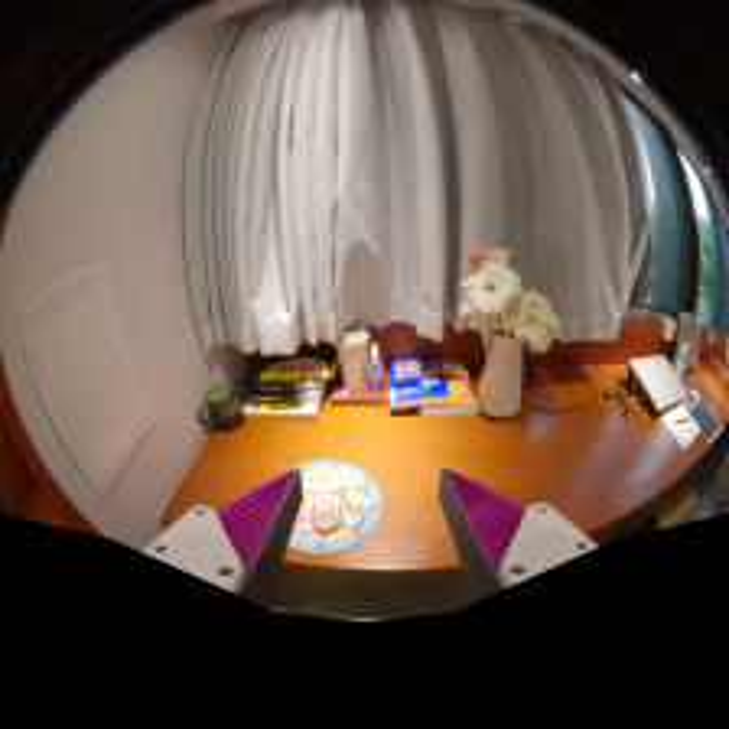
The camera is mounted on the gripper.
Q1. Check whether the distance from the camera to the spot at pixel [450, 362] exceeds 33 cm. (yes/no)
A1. Yes

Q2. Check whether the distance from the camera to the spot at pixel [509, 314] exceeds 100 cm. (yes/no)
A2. No

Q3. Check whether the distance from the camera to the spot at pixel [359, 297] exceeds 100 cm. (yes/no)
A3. No

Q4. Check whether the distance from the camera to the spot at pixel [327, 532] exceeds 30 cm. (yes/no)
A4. Yes

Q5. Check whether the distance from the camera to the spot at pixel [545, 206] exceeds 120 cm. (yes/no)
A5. No

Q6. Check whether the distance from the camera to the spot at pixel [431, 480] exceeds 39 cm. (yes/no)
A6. Yes

